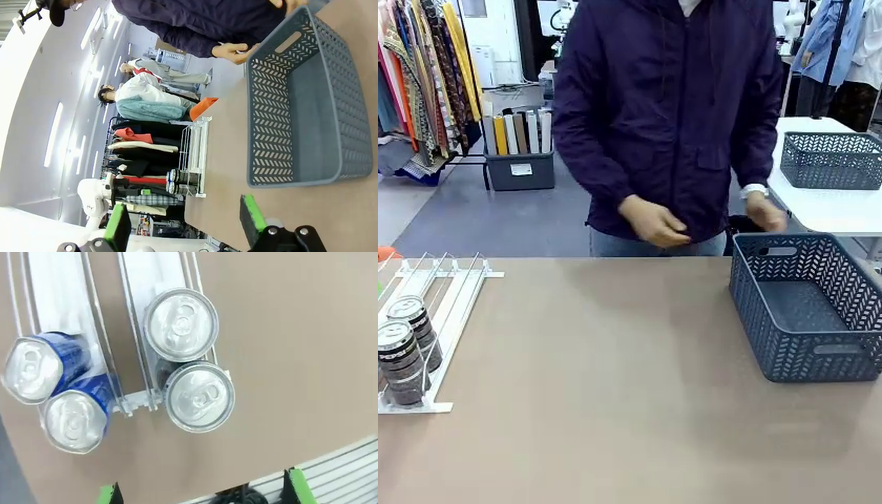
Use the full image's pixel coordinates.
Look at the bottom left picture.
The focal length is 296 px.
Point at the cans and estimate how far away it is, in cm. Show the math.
Location: (179, 325)
Edges: (143, 325), (218, 325)
Apparent size = 218 - 143 = 75 px
True size: about 5.4 cm
Depth = focal length * true size / apparent size = 296 * 5.4 / 75 = 21.3 cm
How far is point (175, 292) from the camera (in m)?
0.202
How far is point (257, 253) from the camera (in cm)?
34.5
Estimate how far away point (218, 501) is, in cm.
55.8
